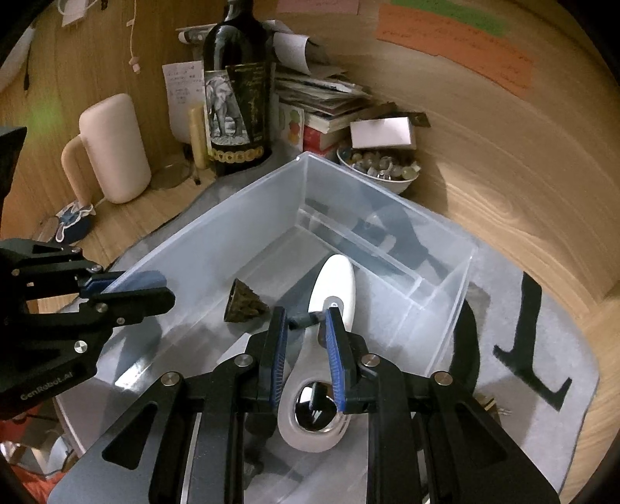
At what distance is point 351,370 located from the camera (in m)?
0.07

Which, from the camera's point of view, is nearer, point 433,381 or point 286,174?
point 433,381

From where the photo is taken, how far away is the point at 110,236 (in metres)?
0.24

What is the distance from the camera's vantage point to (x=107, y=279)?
4.14 inches

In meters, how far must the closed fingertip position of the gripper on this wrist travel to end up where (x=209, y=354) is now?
0.09

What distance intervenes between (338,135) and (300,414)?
11.28 inches

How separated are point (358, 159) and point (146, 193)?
0.986ft

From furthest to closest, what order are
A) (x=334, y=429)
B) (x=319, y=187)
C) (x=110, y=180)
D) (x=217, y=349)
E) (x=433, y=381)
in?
1. (x=110, y=180)
2. (x=319, y=187)
3. (x=217, y=349)
4. (x=334, y=429)
5. (x=433, y=381)

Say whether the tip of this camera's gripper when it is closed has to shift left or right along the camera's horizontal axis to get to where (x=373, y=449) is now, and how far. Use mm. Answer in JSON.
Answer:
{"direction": "right", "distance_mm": 17}

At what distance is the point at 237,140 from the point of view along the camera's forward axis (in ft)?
0.74

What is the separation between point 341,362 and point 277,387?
0.02 metres

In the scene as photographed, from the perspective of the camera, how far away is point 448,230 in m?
0.15

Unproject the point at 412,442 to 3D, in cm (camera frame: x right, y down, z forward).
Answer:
(2.8, 4.7, 4.3)

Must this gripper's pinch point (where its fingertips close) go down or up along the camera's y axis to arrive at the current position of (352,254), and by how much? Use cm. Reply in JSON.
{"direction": "up", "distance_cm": 3.9}

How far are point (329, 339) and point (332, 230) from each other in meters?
0.14

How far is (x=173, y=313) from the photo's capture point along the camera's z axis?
166mm

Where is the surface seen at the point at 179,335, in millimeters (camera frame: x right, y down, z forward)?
(-98, 61, 164)

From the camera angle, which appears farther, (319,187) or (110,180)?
(110,180)

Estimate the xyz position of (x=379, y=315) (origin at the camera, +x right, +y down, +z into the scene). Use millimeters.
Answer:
(63, 48, 189)

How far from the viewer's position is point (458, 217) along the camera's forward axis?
11.93 inches

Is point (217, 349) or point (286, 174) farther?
point (286, 174)

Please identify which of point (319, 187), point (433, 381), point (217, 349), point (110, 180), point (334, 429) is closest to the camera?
point (433, 381)

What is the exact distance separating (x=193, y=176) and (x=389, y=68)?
0.32 meters

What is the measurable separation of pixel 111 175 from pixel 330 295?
0.32 m

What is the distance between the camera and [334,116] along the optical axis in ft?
0.80

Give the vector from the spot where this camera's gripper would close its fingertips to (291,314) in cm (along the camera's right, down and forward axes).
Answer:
(-1.0, 0.8, 5.4)

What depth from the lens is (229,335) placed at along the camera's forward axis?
17.0cm
